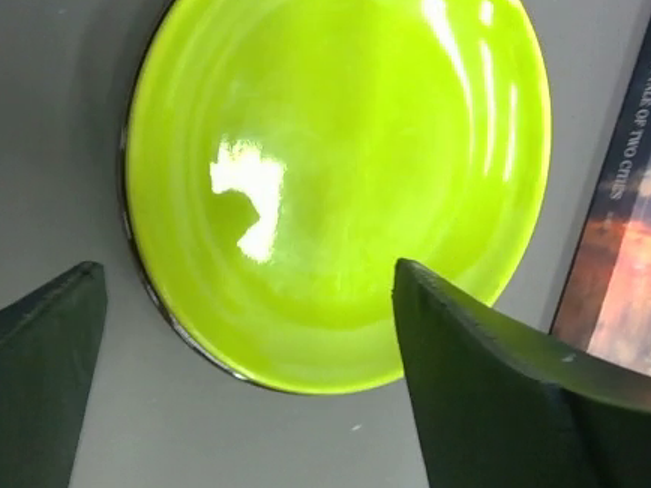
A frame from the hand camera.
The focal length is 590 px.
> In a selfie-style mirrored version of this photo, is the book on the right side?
No
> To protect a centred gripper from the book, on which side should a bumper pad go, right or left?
Right
